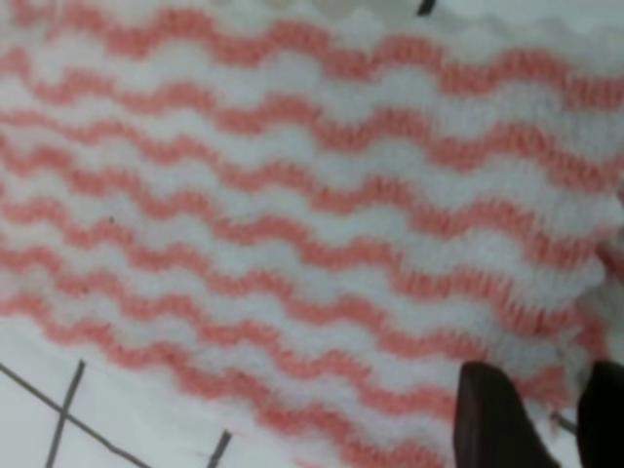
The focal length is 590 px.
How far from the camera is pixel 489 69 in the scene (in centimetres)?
12.4

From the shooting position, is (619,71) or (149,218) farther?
(149,218)

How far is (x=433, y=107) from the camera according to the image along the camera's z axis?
130 millimetres

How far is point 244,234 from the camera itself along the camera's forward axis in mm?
151

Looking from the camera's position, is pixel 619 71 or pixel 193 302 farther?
pixel 193 302

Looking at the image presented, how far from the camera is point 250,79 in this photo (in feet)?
0.468

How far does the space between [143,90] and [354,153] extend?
0.058 m

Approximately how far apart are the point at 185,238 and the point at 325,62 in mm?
58

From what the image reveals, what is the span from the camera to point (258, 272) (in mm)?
150

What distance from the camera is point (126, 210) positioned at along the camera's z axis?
0.536 ft

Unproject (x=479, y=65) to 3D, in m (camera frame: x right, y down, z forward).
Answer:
(0.037, -0.039, 0.125)

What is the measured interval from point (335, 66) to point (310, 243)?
0.136 ft

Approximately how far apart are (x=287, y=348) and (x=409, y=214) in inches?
1.79

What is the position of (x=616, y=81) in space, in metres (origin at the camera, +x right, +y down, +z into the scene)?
(0.062, -0.033, 0.117)

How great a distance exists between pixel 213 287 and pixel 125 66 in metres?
0.061

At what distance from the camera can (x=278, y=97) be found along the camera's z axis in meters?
0.141

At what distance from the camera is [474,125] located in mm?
128

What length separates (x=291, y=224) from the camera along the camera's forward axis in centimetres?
14.6

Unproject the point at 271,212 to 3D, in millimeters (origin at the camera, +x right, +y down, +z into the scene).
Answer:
(-7, -10, 147)
